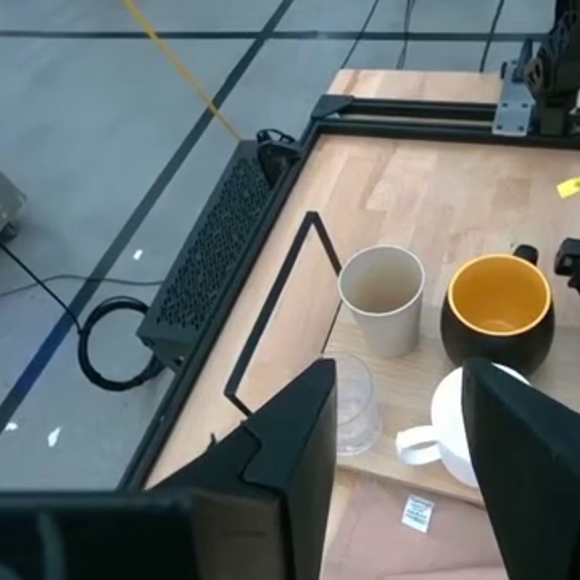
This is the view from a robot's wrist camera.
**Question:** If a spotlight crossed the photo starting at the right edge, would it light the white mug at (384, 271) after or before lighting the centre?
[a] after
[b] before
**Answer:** [b] before

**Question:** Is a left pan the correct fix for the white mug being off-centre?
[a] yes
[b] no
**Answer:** [b] no

